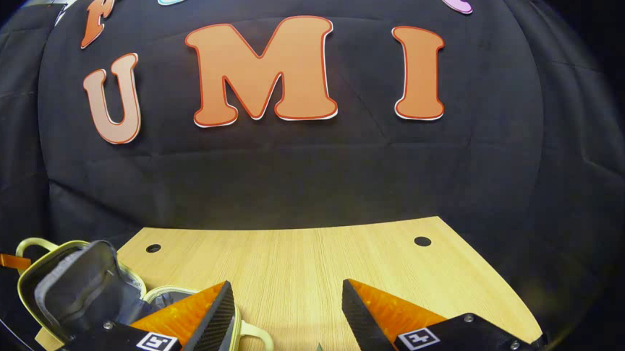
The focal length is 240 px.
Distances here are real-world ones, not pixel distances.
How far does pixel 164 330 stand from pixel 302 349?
0.361 metres

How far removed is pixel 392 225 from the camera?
2.461 ft

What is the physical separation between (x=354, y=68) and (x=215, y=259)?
2.255 feet

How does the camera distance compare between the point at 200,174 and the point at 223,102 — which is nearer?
the point at 223,102

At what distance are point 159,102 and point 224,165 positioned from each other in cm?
28.8

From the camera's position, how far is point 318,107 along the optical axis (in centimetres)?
57.3

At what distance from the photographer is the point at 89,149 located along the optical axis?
537 millimetres

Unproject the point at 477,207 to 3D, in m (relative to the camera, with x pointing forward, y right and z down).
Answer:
(0.761, 0.672, 0.134)

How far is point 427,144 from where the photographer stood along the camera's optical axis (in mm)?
643

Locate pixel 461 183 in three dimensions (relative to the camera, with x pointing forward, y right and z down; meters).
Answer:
(0.717, 0.536, 0.024)

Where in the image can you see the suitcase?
(77, 286)

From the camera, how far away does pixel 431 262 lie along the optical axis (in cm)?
54.0

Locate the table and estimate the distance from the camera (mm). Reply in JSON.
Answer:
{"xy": [309, 264], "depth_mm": 566}

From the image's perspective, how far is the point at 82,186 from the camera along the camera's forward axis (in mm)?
581

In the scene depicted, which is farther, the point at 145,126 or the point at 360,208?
the point at 360,208

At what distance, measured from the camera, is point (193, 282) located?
0.470 metres

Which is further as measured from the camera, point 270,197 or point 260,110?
point 270,197

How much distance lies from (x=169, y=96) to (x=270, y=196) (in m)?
0.442

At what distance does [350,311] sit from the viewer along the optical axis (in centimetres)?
13.1
